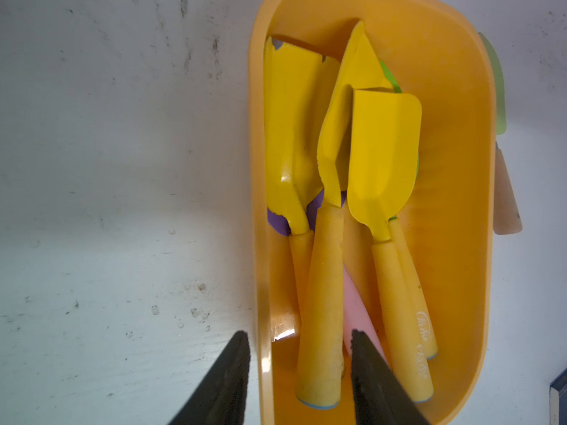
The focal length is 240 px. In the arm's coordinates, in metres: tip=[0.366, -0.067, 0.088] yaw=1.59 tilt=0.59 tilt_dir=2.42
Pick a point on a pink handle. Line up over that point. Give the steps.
Pink handle: pixel (356, 316)
Going straight down, the gripper lands at: (258, 279)
Gap right in the picture ≈ 0.061 m
Gap up in the picture ≈ -0.024 m
Picture right, in the arm's axes = (cos(yaw), sin(yaw)) = (cos(1.59), sin(1.59)) = (-0.019, 1.000)
Picture up, in the arm's axes = (-sin(yaw), cos(yaw)) = (-1.000, -0.019)
Move = gap right · picture right + gap up · picture up = 0.061 · (-0.019, 1.000) + (-0.024) · (-1.000, -0.019) = (0.023, 0.061) m
Goal = tip + move = (0.366, -0.067) + (0.023, 0.061) = (0.389, -0.006) m
Distance to move = √(0.023² + 0.061²) = 0.065 m
Lined up to begin with (within 0.02 m)? 0.065 ≥ 0.02, so no
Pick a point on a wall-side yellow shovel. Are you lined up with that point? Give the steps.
Wall-side yellow shovel: pixel (387, 114)
Going straight down, the gripper lands at: (258, 279)
Gap right in the picture ≈ 0.073 m
Gap up in the picture ≈ 0.103 m
Picture right, in the arm's axes = (cos(yaw), sin(yaw)) = (cos(1.59), sin(1.59)) = (-0.019, 1.000)
Picture up, in the arm's axes = (-sin(yaw), cos(yaw)) = (-1.000, -0.019)
Move = gap right · picture right + gap up · picture up = 0.073 · (-0.019, 1.000) + 0.103 · (-1.000, -0.019) = (-0.104, 0.071) m
Goal = tip + move = (0.366, -0.067) + (-0.104, 0.071) = (0.262, 0.004) m
Distance to move = √((-0.104)² + 0.071²) = 0.126 m
Lined up (within 0.02 m)? 0.126 ≥ 0.02, so no
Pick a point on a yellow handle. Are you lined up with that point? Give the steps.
Yellow handle: pixel (408, 357)
Going straight down, the gripper lands at: (258, 279)
Gap right in the picture ≈ 0.094 m
Gap up in the picture ≈ -0.051 m
Picture right, in the arm's axes = (cos(yaw), sin(yaw)) = (cos(1.59), sin(1.59)) = (-0.019, 1.000)
Picture up, in the arm's axes = (-sin(yaw), cos(yaw)) = (-1.000, -0.019)
Move = gap right · picture right + gap up · picture up = 0.094 · (-0.019, 1.000) + (-0.051) · (-1.000, -0.019) = (0.049, 0.095) m
Goal = tip + move = (0.366, -0.067) + (0.049, 0.095) = (0.415, 0.028) m
Distance to move = √(0.049² + 0.095²) = 0.107 m
Lined up (within 0.02 m)? 0.107 ≥ 0.02, so no
